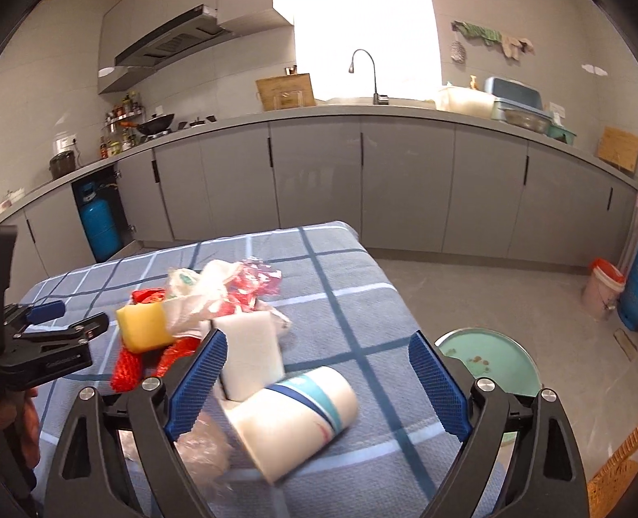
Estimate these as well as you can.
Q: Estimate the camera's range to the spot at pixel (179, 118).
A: That's 1.646m.
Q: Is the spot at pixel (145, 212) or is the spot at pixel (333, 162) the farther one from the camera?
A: The more distant is the spot at pixel (145, 212).
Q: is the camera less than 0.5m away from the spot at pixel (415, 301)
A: no
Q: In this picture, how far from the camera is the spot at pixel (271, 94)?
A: The depth is 1.355m.
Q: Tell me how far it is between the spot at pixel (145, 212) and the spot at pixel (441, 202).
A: About 1.856m.
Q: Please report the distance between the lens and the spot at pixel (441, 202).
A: Maybe 1.079m.
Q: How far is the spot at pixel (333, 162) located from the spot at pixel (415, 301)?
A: ~0.716m
